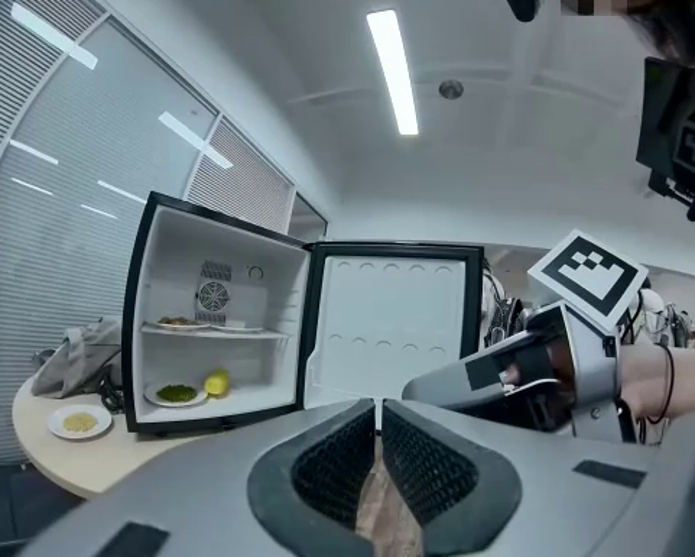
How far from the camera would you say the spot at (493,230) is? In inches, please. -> I'd estimate 90.7 in.
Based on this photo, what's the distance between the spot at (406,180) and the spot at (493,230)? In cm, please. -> Looks like 135.8 cm.
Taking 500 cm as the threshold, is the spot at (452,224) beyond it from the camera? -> no
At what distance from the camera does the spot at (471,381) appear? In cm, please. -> The camera is 11.6 cm from the spot at (471,381).
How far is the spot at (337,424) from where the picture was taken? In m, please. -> That's 0.079 m.
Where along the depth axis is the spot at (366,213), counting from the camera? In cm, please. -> 303.4 cm from the camera.
